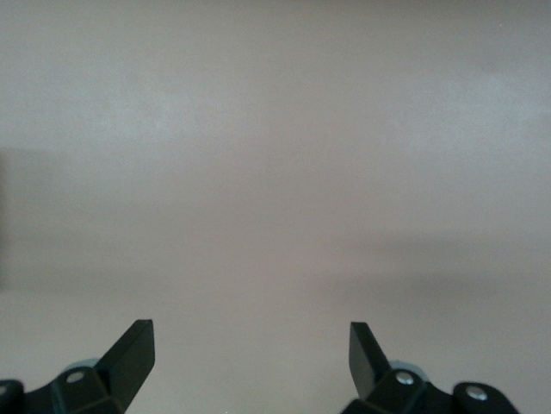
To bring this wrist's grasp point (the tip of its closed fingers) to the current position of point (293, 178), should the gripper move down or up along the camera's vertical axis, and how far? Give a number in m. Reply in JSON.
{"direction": "up", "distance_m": 0.109}

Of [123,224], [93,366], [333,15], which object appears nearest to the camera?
[93,366]

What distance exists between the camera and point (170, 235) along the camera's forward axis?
57.4 centimetres

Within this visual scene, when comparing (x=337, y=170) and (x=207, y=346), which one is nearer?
(x=337, y=170)

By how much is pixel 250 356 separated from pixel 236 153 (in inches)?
14.32

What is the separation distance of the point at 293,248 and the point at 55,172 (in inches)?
16.76

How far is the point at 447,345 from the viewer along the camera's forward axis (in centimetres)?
59.4

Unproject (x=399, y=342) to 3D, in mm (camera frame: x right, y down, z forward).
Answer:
(219, 241, 595)

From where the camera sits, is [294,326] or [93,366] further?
[294,326]

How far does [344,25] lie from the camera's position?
52.6 centimetres

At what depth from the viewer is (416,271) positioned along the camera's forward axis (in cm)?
57.7

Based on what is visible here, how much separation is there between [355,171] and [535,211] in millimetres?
316

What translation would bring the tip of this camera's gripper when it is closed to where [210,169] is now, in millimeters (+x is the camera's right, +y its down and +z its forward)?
(-102, -125, 395)

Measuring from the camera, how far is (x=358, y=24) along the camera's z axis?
525mm

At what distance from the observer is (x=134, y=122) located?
550mm

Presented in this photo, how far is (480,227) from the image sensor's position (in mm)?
566

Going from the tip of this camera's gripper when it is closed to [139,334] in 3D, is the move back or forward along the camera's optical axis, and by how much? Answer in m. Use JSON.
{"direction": "back", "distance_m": 0.029}

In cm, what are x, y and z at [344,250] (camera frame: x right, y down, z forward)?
(11.5, 7.3, 57.4)

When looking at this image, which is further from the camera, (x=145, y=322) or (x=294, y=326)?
(x=294, y=326)

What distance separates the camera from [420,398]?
97 millimetres

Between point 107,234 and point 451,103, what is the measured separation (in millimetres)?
619

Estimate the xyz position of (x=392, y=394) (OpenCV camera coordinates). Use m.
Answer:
(0.034, 0.055, 0.098)

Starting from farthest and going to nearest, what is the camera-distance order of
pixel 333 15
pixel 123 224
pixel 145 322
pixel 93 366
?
pixel 123 224 → pixel 333 15 → pixel 145 322 → pixel 93 366

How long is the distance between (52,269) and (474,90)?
30.69 inches

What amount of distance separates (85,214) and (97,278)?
0.377ft

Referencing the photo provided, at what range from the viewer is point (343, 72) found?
1.756ft

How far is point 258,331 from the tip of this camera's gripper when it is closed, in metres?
0.46
